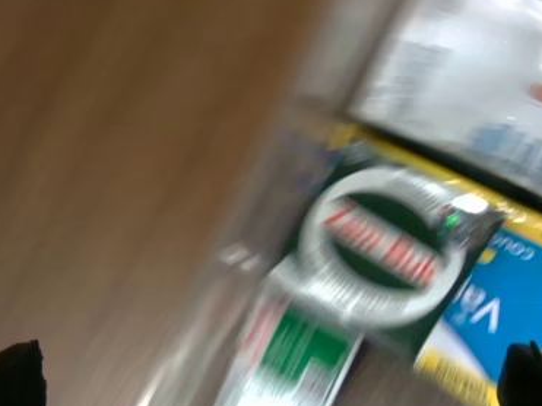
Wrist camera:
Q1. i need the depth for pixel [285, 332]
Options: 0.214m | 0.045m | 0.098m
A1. 0.214m

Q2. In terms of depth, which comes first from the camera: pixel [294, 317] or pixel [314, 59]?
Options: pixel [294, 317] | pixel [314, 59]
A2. pixel [294, 317]

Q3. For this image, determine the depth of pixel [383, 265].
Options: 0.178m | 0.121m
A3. 0.178m

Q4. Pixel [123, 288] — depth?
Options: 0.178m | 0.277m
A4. 0.277m

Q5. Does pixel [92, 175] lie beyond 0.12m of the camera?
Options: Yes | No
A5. Yes

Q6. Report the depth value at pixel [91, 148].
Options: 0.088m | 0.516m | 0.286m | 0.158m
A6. 0.286m

